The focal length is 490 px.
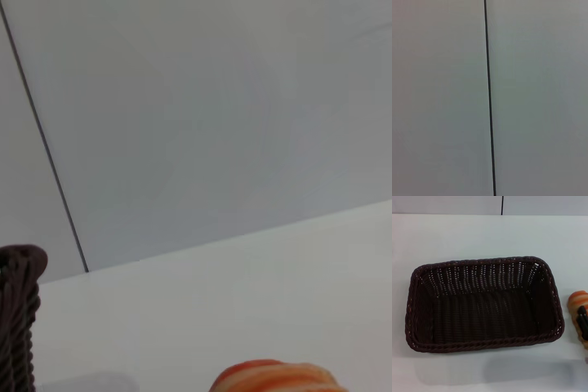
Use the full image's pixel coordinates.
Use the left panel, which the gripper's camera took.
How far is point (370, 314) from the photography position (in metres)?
0.377

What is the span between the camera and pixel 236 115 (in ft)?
1.721

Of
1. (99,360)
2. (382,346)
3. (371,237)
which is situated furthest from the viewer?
(371,237)

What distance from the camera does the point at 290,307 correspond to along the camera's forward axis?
1.361 ft

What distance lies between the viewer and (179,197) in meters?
0.558

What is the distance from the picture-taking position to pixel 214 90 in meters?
0.516

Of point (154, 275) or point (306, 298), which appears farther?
point (154, 275)

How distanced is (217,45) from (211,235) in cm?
21.1

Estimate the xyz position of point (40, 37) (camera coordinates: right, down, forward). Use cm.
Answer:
(-15.4, -15.8, 49.6)

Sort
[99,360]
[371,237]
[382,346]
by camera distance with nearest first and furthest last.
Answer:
1. [382,346]
2. [99,360]
3. [371,237]

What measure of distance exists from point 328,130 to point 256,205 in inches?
4.51

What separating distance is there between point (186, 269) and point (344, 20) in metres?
0.301

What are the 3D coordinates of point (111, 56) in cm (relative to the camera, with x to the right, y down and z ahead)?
(-8.6, -14.1, 50.4)

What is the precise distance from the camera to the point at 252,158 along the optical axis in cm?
54.1

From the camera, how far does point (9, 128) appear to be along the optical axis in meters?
0.531

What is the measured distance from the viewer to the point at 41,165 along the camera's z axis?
1.789 ft

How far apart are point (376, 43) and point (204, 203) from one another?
0.797ft

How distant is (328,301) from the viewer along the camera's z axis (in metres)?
0.409

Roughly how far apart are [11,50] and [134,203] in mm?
202

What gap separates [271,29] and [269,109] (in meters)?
0.078

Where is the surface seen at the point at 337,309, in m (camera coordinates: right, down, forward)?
(0.113, 0.090, 0.395)

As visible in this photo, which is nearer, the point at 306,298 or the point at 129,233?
the point at 306,298
